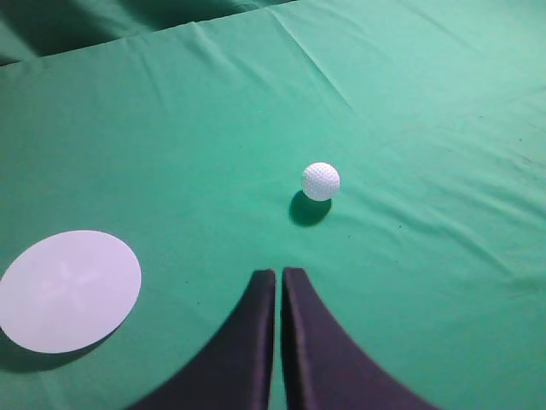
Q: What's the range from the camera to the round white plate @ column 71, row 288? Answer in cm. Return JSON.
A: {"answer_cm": 37.5}
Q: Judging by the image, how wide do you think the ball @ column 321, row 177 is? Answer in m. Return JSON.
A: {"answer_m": 0.037}
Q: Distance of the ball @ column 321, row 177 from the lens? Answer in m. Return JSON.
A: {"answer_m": 0.415}
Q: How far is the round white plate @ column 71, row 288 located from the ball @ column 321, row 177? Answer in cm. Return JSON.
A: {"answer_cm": 25.1}
